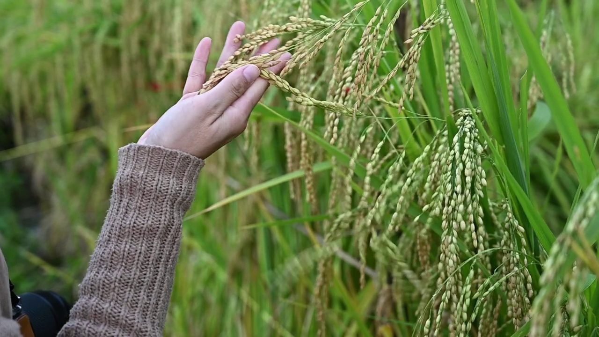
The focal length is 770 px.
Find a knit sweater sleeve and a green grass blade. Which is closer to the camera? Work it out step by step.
Knit sweater sleeve: pixel (136, 246), depth ≈ 82.4 cm
Green grass blade: pixel (261, 188), depth ≈ 101.6 cm
Depths: 82.4 < 101.6
Closer: knit sweater sleeve
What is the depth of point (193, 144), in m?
0.84
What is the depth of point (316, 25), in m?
0.82
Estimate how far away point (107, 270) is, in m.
0.82
